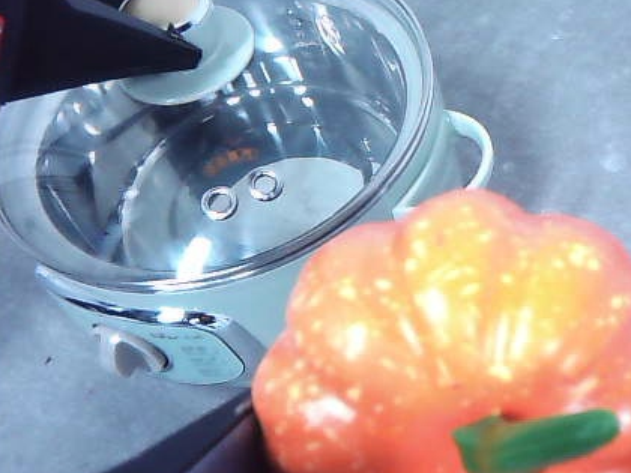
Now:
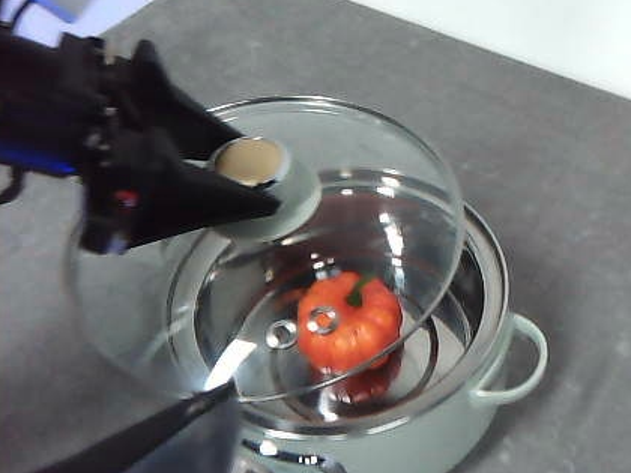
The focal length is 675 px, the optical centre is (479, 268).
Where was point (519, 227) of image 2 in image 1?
[472, 42]
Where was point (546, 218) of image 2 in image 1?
[505, 27]
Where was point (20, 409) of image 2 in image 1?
out of view
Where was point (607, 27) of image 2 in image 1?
out of view
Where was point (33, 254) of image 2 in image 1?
out of view
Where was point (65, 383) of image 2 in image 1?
out of view
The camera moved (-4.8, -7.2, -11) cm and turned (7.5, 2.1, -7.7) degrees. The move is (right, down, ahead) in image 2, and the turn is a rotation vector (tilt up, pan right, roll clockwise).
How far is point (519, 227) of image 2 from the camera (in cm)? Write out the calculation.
Match in image 1: (472, 42)
Lens distortion: small
Without the rotation = (472, 42) rotated by (-7.5, -2.1, 7.7) degrees = (471, 136)
Parallax in y = 136 - 227 = -91 px
Pixels from centre = 136 - 268 = -132 px
Depth = (focal length * move down - pixels from centre * move ahead) / parallax = (675 * (-7.2) - (-132) * (-11)) / (-91) = (-4860 - 1452) / (-91) = -6312 / (-91) = 69.4 cm
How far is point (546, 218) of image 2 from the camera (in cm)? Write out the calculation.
Match in image 1: (505, 27)
Lens distortion: small
Without the rotation = (505, 27) rotated by (-7.5, -2.1, 7.7) degrees = (505, 126)
Parallax in y = 126 - 218 = -92 px
Pixels from centre = 126 - 268 = -142 px
Depth = (focal length * move down - pixels from centre * move ahead) / parallax = (675 * (-7.2) - (-142) * (-11)) / (-92) = (-4860 - 1562) / (-92) = -6422 / (-92) = 69.8 cm
